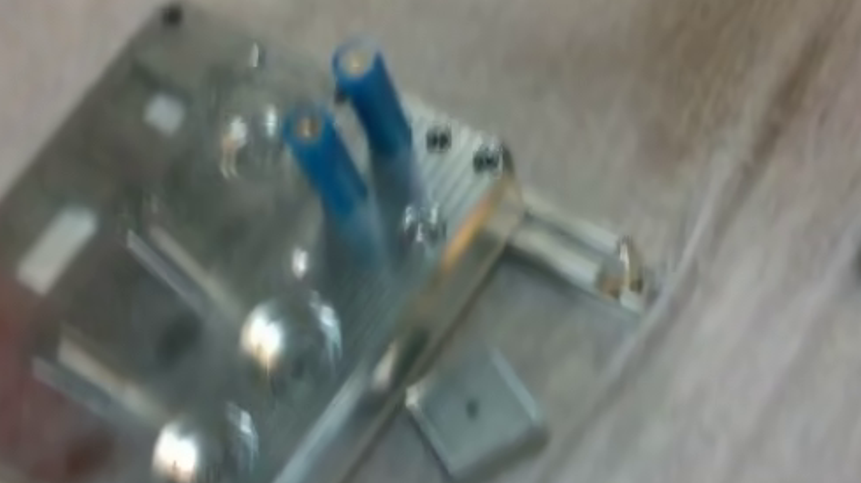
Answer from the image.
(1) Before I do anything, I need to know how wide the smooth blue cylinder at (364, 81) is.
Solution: The true width of the smooth blue cylinder at (364, 81) is 1.8 centimetres.
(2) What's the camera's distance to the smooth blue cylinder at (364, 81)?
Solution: In this image, the depth of the smooth blue cylinder at (364, 81) is roughly 37.8 centimetres.
